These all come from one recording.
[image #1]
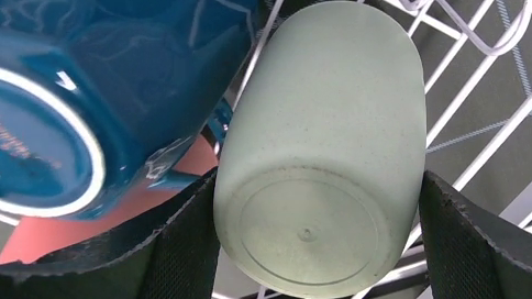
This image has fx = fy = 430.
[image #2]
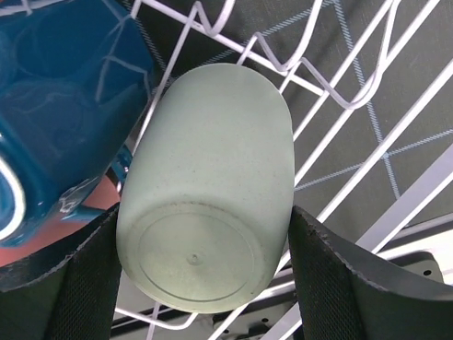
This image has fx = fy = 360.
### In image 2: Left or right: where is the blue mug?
Left

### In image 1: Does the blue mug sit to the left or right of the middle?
Left

